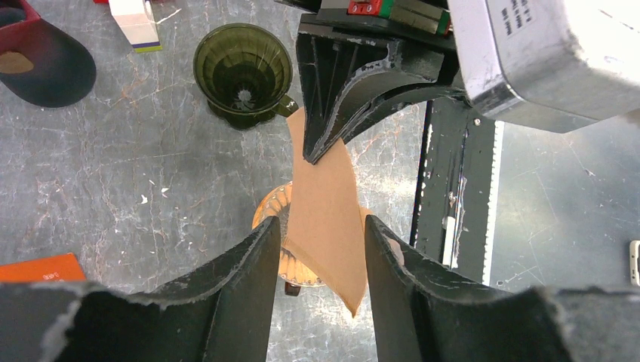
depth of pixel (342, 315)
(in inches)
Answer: 16.8 in
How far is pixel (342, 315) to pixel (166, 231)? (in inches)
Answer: 9.7 in
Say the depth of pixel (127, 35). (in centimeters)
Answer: 37.2 cm
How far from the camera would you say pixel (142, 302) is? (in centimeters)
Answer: 4.0 cm
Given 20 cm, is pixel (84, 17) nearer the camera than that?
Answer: No
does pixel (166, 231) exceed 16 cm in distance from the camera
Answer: Yes
